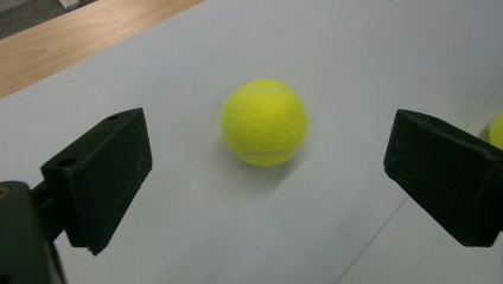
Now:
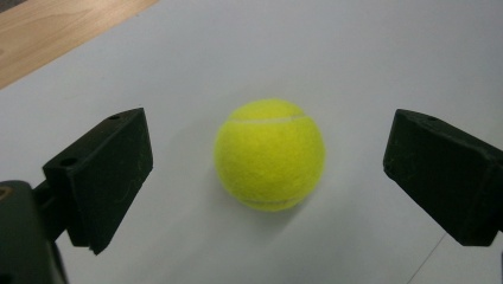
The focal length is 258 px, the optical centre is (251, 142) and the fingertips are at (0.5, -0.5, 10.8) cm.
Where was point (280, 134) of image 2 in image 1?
[272, 98]
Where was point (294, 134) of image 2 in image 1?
[283, 99]
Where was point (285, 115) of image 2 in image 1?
[276, 86]
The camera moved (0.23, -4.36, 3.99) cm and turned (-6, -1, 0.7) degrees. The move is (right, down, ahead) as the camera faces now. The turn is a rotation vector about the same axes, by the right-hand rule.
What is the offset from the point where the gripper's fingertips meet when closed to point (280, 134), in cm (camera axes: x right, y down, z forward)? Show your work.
In image 1: (272, 98)
Lens distortion: small
Without the rotation = (272, 98) rotated by (6, 1, -0.7) degrees = (276, 69)
Parallax in y = 69 − 134 = -65 px
Pixels from centre = 69 − 142 = -73 px
Depth = (focal length × move down − pixels from centre × move ahead) ÷ parallax = (258 × (-4.36) − (-73) × 3.99) ÷ (-65) = (-1124.88 − (-291.27)) ÷ (-65) = -833.61 ÷ (-65) = 12.8 cm
Right of the camera = (x − centre x) × depth ÷ focal length = (280 − 251) × 12.8 ÷ 258 = 1.4 cm
Down from the camera = (y − centre y) × depth ÷ focal length = (134 − 142) × 12.8 ÷ 258 = -0.4 cm
Offset = (right, down, depth) − fingertips = (1.4, -0.4, 12.8) − (0.5, -0.5, 10.8) = (0.9, 0.1, 2.0) cm
Between the fingers? no
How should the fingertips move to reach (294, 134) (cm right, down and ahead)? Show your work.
In image 1: (283, 99)
Lens distortion: small
Without the rotation = (283, 99) rotated by (6, 1, -0.7) degrees = (288, 70)
Parallax in y = 70 − 134 = -64 px
Pixels from centre = 70 − 142 = -72 px
Depth = (focal length × move down − pixels from centre × move ahead) ÷ parallax = (258 × (-4.36) − (-72) × 3.99) ÷ (-64) = (-1124.88 − (-287.28)) ÷ (-64) = -837.6 ÷ (-64) = 13.1 cm
Right of the camera = (x − centre x) × depth ÷ focal length = (294 − 251) × 13.1 ÷ 258 = 2.2 cm
Down from the camera = (y − centre y) × depth ÷ focal length = (134 − 142) × 13.1 ÷ 258 = -0.4 cm
Offset = (right, down, depth) − fingertips = (2.2, -0.4, 13.1) − (0.5, -0.5, 10.8) = (1.7, 0.1, 2.3) cm
Between the fingers? no
